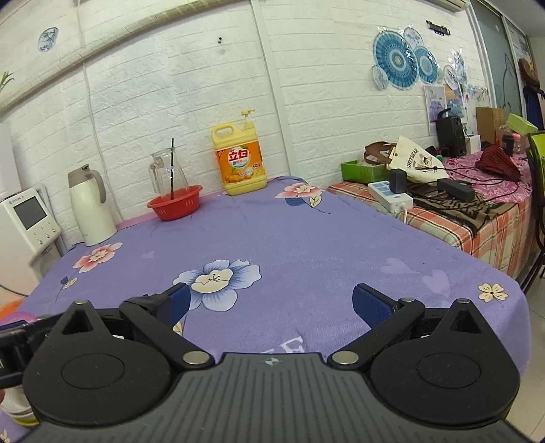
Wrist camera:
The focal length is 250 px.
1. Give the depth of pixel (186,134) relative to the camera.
Around 78.1 cm.
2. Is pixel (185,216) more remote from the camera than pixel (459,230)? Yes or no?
Yes
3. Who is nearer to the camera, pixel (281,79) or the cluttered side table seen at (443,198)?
That's the cluttered side table seen at (443,198).
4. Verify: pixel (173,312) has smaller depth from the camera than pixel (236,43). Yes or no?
Yes
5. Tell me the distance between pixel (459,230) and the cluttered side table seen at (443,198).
20.1 cm
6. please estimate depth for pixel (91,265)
Around 49.5 cm.
